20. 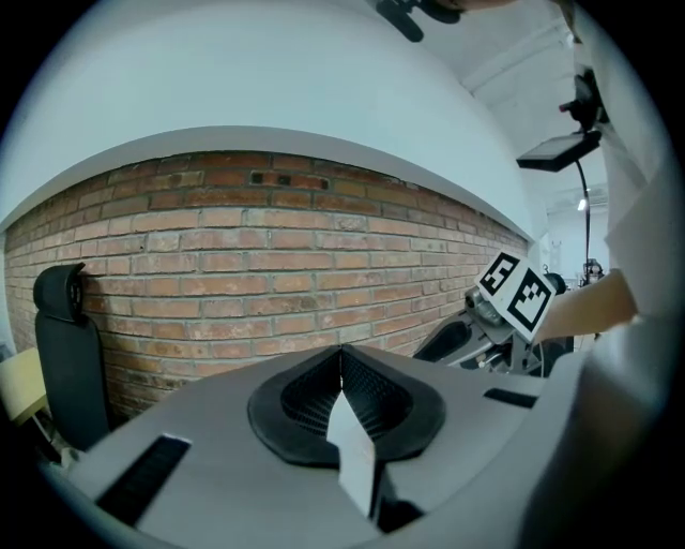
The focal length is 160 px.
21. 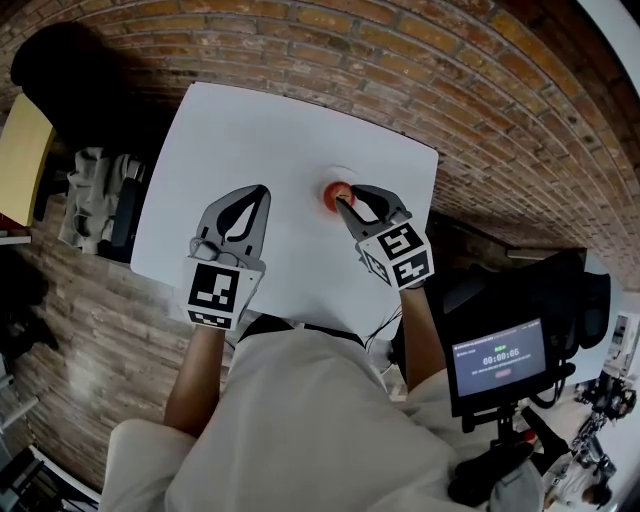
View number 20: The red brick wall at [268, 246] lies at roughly 40.6 cm from the camera.
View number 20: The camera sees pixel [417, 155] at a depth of 41.9 cm.
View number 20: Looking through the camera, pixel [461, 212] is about 73.6 cm away.
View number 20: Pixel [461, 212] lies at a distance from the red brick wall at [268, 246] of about 95.3 cm.
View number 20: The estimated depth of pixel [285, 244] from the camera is 42.3 cm.
